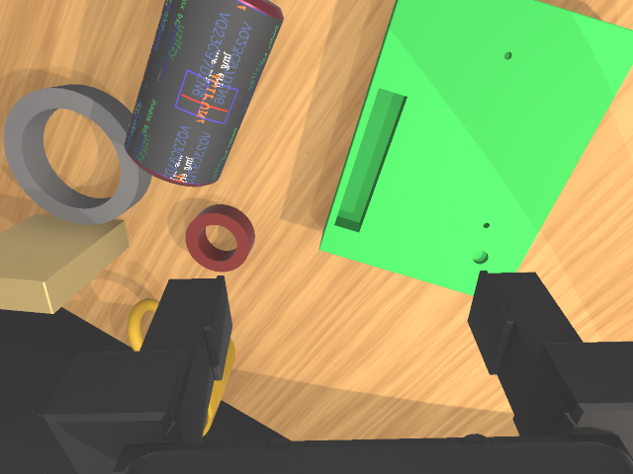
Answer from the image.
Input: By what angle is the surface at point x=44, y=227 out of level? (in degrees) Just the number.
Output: 90
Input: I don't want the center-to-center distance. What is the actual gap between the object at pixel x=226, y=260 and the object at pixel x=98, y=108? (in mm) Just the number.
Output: 45
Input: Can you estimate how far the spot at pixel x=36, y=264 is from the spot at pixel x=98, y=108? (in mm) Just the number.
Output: 115
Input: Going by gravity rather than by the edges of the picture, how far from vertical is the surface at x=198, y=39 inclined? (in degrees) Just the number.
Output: 90
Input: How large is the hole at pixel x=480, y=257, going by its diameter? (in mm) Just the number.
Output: 11
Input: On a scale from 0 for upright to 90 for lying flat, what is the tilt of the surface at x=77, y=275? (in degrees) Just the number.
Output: 0
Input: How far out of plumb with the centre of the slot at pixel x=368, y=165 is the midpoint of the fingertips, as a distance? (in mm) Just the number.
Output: 12
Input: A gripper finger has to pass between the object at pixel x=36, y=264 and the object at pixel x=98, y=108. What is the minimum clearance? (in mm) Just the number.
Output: 5
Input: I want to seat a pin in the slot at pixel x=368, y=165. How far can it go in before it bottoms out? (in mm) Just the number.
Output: 18
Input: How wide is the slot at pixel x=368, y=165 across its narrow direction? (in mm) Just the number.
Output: 18
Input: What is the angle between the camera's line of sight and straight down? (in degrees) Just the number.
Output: 26
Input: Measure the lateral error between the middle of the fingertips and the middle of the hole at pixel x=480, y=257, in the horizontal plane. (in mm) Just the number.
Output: 115
